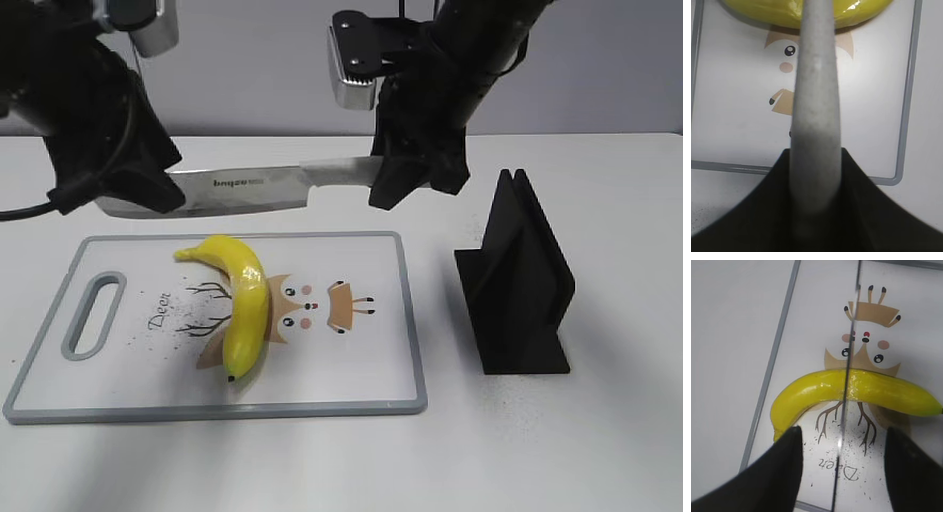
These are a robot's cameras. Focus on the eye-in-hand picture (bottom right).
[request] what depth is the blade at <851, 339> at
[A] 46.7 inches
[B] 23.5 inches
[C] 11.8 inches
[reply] C
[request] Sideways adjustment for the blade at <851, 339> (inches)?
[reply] Right by 0.4 inches
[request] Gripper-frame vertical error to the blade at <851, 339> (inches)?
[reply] Up by 0.4 inches
